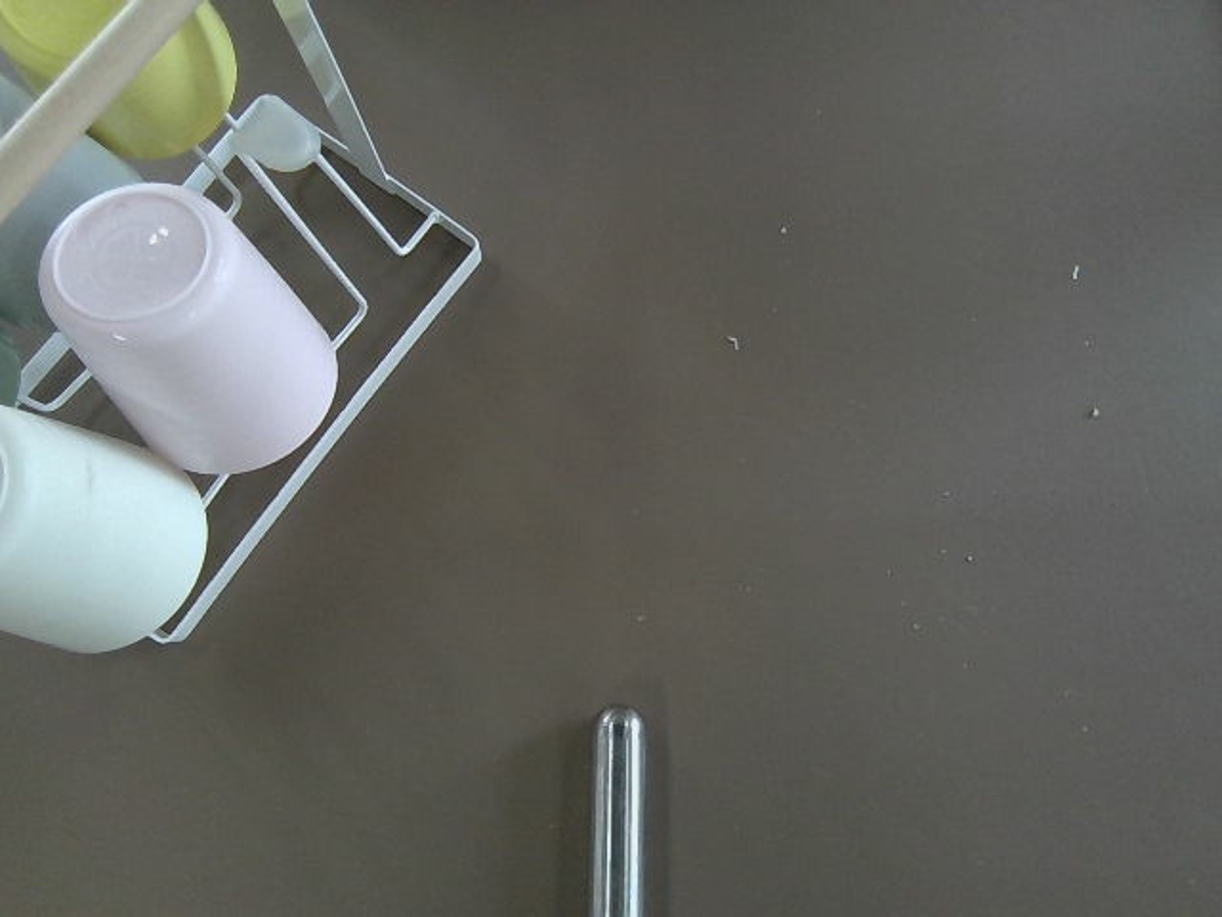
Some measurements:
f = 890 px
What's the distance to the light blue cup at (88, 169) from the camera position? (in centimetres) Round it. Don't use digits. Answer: thirty centimetres
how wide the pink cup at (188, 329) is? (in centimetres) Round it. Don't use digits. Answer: six centimetres
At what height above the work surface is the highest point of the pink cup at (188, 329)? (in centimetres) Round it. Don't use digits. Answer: seventeen centimetres
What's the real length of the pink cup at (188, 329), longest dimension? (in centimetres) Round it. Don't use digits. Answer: ten centimetres
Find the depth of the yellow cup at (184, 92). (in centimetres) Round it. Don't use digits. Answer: thirty-three centimetres
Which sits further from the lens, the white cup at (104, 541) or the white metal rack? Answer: the white metal rack
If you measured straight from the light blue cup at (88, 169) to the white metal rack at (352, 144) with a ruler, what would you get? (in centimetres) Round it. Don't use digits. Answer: thirteen centimetres
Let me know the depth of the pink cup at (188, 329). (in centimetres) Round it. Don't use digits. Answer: twenty-six centimetres
